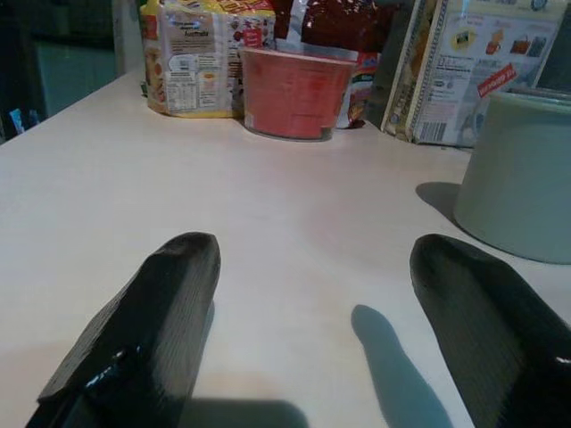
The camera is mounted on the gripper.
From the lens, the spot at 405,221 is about 224 mm away.
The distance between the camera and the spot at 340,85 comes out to 367 mm.
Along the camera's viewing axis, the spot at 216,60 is 406 mm out.
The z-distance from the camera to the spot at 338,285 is 154 mm.
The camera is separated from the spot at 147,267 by 81 mm.
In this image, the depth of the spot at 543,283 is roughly 175 mm.
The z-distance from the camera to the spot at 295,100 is 357 mm.
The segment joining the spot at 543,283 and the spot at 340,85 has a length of 262 mm.
